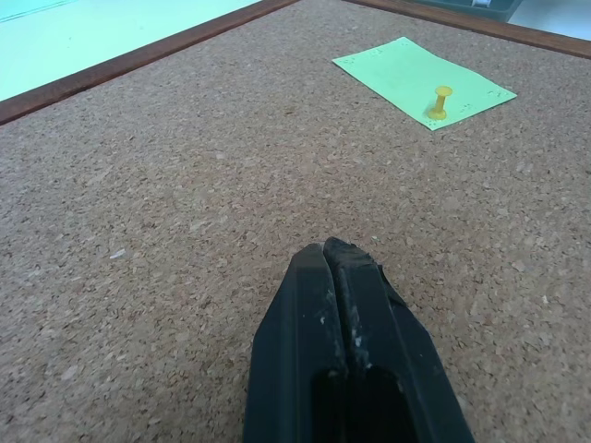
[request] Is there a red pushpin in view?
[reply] No.
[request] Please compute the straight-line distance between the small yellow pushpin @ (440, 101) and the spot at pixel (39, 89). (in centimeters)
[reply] About 19.9 centimeters.
